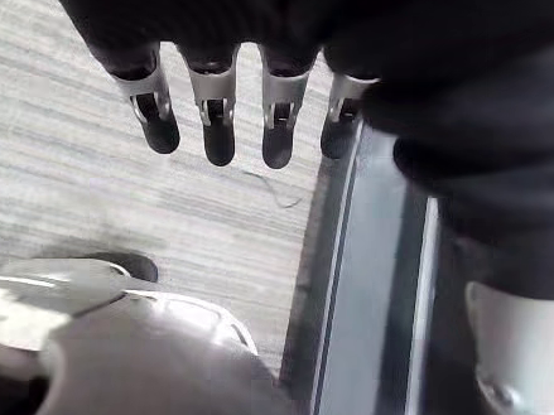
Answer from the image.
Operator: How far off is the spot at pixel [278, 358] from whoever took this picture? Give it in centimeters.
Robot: 60.0 centimeters
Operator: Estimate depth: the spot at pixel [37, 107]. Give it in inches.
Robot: 21.4 inches
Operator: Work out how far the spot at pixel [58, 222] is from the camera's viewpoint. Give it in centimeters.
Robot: 53.0 centimeters
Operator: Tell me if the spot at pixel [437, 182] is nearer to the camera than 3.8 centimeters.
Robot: no
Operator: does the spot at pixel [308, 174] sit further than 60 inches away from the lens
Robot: no
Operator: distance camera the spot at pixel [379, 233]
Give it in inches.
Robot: 21.5 inches
